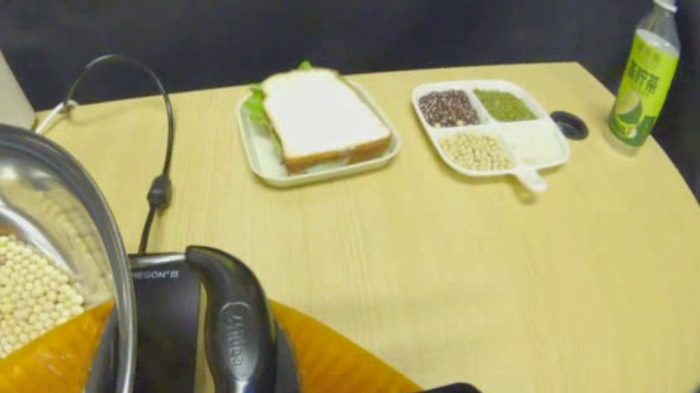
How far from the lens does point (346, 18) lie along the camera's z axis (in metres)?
0.57

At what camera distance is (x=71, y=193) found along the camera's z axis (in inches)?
5.86

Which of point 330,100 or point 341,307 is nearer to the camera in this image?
point 341,307

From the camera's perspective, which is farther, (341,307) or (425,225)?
(425,225)

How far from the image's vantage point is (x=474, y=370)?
10.33 inches

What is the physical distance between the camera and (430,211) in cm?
36.4

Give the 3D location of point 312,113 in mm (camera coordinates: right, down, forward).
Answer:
(-35, -93, 399)

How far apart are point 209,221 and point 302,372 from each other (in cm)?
26.5

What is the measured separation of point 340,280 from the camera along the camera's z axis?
0.31 meters

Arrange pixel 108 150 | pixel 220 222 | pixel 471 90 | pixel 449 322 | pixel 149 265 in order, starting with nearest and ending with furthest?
pixel 149 265, pixel 449 322, pixel 220 222, pixel 108 150, pixel 471 90

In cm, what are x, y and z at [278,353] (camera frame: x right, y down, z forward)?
(-1.7, 5.1, 10.9)

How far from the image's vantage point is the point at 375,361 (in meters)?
0.11

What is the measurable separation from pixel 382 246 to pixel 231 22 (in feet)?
1.39

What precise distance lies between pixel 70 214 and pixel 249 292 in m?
0.11

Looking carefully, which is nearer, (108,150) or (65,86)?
(108,150)

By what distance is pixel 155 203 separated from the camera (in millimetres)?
329

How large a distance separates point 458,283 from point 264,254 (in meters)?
0.16

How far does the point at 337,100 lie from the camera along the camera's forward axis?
41.5 cm

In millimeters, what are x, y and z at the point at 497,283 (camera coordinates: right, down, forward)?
(127, 79, 313)

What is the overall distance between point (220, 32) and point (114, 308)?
0.53 m

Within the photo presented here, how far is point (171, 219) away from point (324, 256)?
5.51 inches

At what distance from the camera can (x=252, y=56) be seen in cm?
56.8

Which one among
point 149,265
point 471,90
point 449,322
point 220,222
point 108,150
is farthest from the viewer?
point 471,90
